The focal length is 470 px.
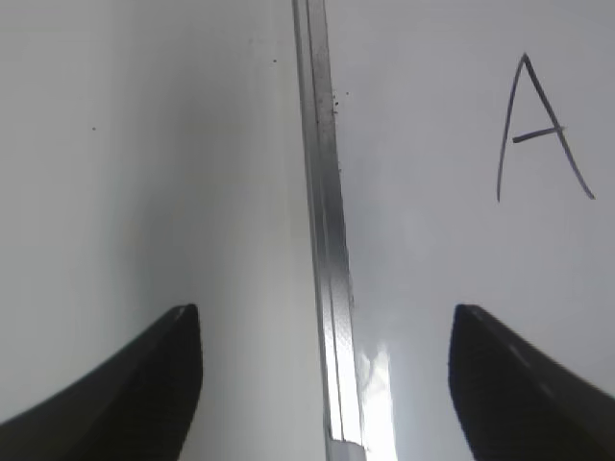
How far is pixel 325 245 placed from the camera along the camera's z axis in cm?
28.4

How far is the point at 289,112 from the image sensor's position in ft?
0.965

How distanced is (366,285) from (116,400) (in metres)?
0.213

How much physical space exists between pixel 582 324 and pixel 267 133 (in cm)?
21.9

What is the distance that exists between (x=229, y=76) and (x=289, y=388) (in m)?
0.193

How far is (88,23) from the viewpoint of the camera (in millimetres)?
298

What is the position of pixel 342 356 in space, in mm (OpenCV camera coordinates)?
(20, 82, 275)

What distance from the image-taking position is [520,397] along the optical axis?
8.3 cm

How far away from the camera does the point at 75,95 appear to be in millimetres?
293

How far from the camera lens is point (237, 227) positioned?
0.286m

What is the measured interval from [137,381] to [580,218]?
0.281 meters

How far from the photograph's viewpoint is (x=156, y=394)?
92 mm

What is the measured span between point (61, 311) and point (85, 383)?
22.4cm

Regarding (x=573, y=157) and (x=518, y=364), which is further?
(x=573, y=157)

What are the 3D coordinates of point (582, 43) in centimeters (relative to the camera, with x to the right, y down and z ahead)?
(17.2, -10.7, 29.8)

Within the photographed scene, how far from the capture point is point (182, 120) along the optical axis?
0.292 metres

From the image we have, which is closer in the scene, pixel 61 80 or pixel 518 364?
pixel 518 364

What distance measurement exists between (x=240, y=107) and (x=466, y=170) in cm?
14.4

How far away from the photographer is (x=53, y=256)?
0.924ft

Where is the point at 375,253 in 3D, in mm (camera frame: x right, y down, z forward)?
(40, 23, 281)
